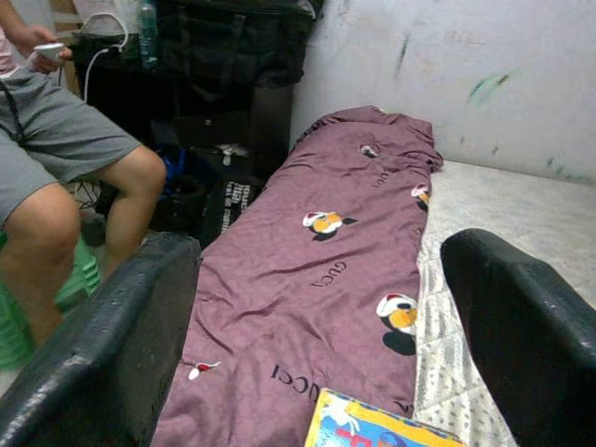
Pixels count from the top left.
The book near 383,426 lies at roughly 44.2 centimetres from the camera.
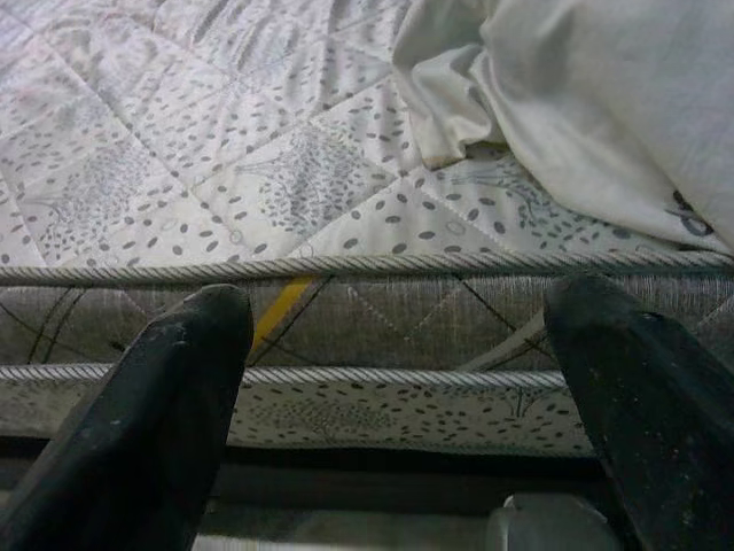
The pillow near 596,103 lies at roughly 23.1 centimetres from the camera.
